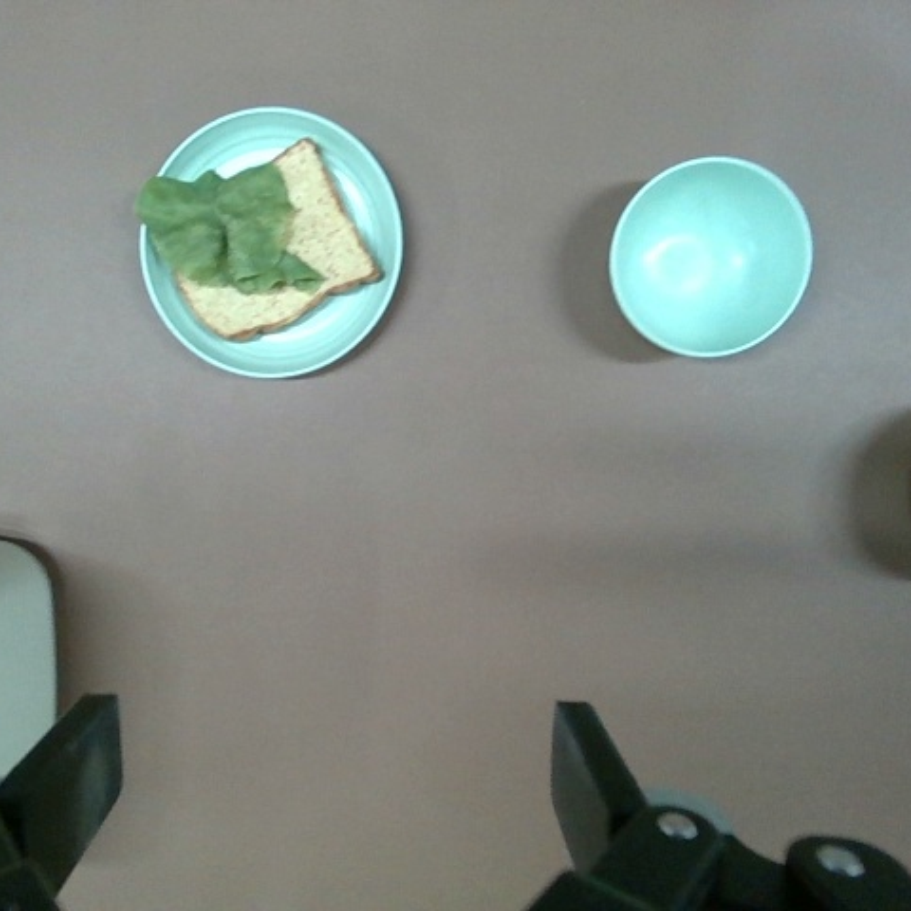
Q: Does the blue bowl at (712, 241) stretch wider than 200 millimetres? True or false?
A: False.
